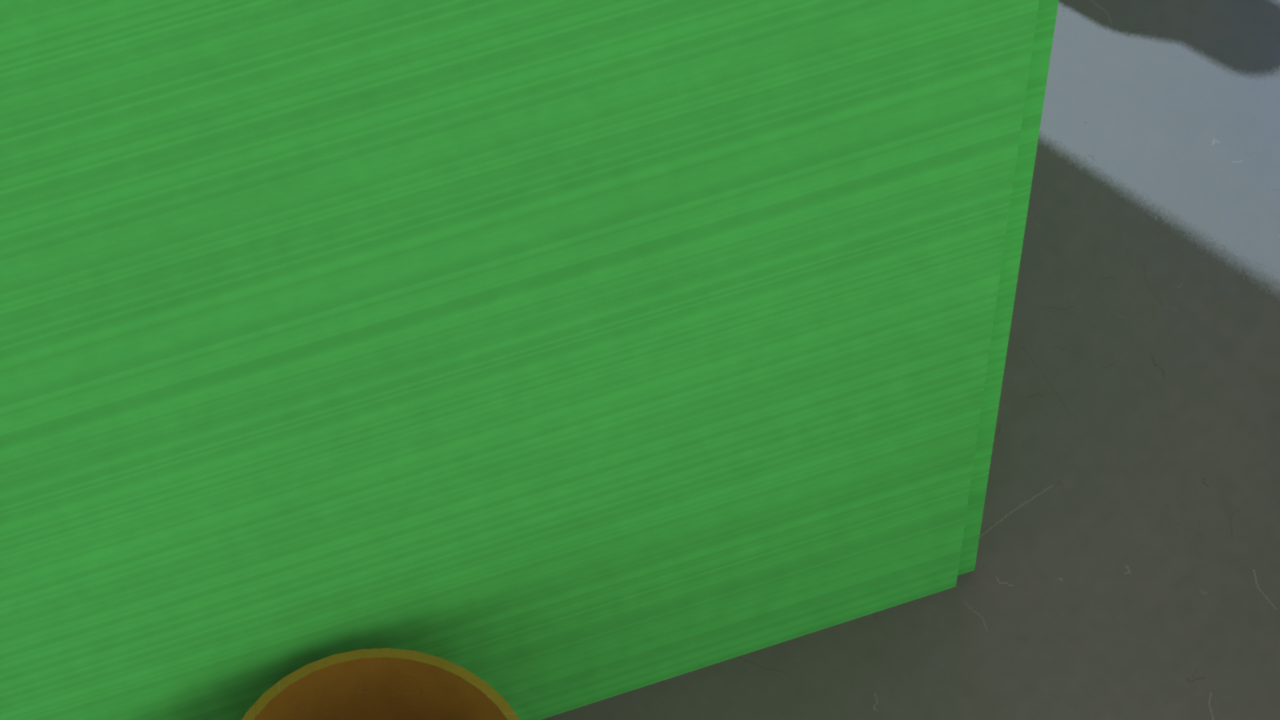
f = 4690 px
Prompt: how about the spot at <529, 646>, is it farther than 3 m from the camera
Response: No

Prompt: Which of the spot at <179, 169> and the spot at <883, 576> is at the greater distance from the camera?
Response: It's the spot at <883, 576>.

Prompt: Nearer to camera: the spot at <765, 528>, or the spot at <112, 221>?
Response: Going with the spot at <112, 221>.

